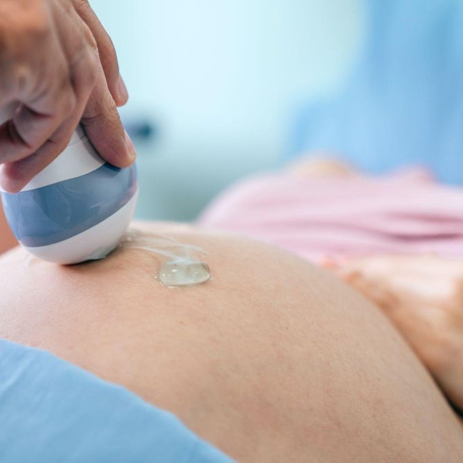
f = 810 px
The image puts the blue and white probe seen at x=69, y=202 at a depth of 38 cm.
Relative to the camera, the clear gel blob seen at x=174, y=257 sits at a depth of 42 cm.
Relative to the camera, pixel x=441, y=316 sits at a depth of 50 cm.
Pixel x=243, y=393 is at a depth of 36 cm.
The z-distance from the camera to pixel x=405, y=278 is 53 cm.
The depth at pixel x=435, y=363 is 48 cm.
